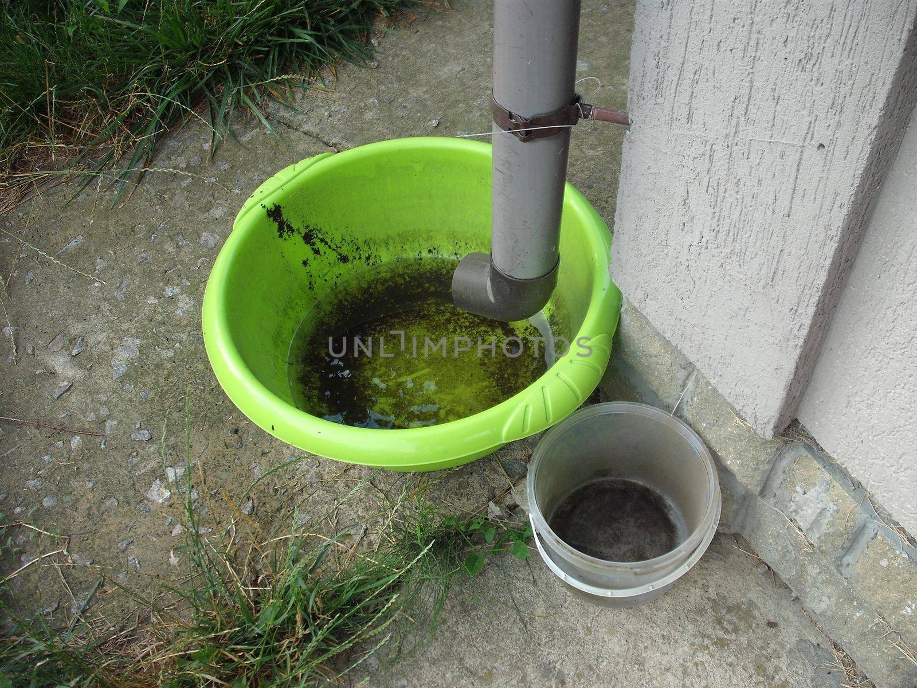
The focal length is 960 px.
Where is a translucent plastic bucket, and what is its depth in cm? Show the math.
Position in the image: (634, 461)
Endpoints: (621, 403), (628, 605)
Apparent size = sqrt((628 - 621)^2 + (605 - 403)^2) = 202 px
Actual size ≈ 23.1 cm
Distance from the camera = focal length * actual size / apparent size = 960 * 23.1 / 202 = 109.8 cm
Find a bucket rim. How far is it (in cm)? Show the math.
Position in the image: (637, 411)
Endpoints: (533, 458), (718, 512)
Apparent size = sqrt((718 - 533)^2 + (512 - 458)^2) = 193 px
Actual size ≈ 21.0 cm
Distance from the camera = focal length * actual size / apparent size = 960 * 21.0 / 193 = 104.5 cm
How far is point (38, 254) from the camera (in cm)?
147.6
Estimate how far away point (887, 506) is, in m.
0.91
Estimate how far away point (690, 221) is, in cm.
94.1
